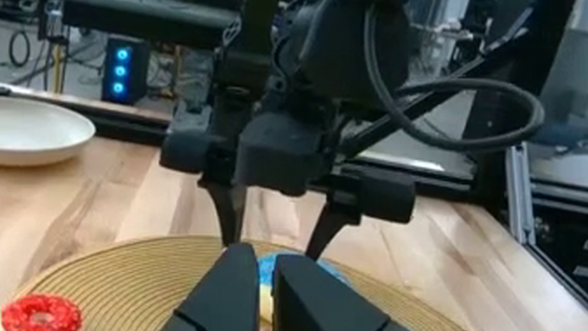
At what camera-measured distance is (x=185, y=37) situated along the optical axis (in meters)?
0.967

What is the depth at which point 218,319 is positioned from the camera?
72 mm

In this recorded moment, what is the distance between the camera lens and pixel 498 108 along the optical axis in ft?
2.598

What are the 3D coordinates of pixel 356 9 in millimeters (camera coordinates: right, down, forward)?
(33, -85, 317)

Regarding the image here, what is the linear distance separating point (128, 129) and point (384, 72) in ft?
1.598

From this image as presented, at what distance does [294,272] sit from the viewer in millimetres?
91

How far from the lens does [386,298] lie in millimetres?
489

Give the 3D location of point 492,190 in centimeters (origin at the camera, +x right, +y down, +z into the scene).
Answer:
(25.8, 3.4, 78.3)

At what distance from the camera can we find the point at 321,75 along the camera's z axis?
1.064ft

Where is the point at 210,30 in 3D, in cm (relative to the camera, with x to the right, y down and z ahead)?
(-14.5, -23.0, 95.5)

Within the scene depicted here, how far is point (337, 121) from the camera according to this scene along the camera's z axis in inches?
14.14

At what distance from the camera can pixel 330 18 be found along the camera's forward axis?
12.46 inches

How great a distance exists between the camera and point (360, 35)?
0.321 meters
